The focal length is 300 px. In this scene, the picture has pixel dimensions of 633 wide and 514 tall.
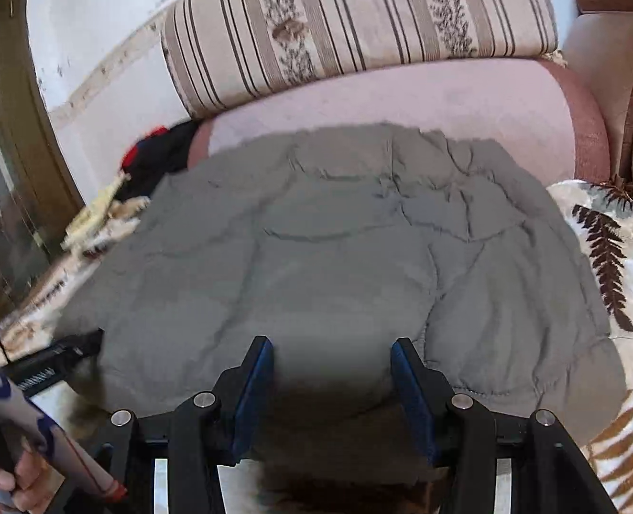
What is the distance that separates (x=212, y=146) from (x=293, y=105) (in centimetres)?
17.7

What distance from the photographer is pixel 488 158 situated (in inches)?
9.79

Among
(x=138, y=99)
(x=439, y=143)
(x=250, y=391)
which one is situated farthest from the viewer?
(x=138, y=99)

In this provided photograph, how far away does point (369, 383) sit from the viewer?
0.382 ft

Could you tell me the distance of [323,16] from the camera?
378mm

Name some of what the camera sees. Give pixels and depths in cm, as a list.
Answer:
- garment [335,248]: 17.0 cm

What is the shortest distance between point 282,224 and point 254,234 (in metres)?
0.020

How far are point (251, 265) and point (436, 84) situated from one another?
0.402 m

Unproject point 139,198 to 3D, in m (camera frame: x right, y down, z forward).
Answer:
(-0.454, -0.154, 0.645)

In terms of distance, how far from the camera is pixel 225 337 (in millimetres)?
144

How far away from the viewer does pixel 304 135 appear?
285 millimetres

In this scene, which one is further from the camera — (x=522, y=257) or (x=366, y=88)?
(x=366, y=88)

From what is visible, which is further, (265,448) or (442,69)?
(442,69)

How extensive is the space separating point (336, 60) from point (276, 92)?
0.413 ft

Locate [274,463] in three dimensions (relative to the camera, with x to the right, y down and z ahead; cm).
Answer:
(-2.2, 10.0, 11.6)

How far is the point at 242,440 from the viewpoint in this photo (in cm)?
7.1

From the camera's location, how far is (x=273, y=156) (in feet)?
0.903

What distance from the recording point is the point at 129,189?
0.720 metres
